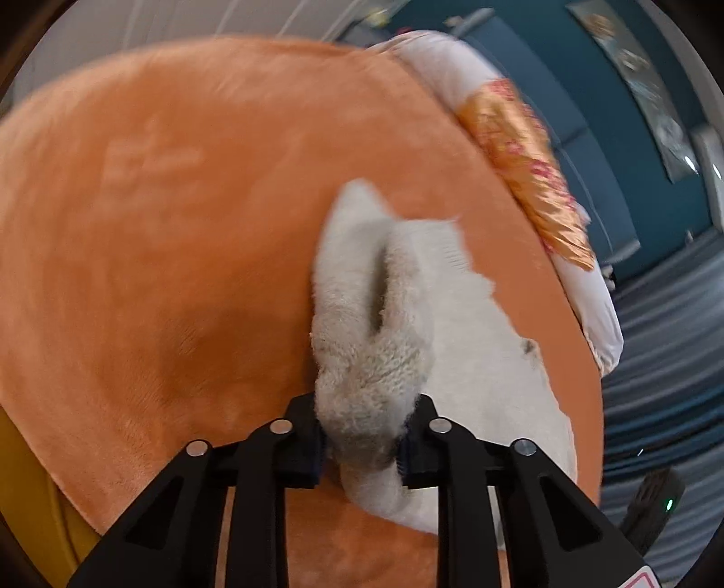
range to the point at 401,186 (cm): 31.5
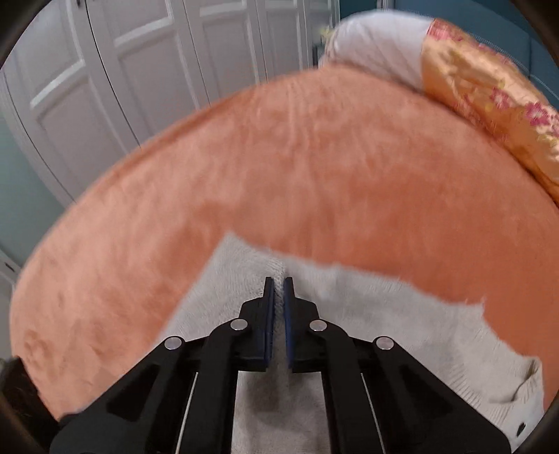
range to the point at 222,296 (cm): 13.8
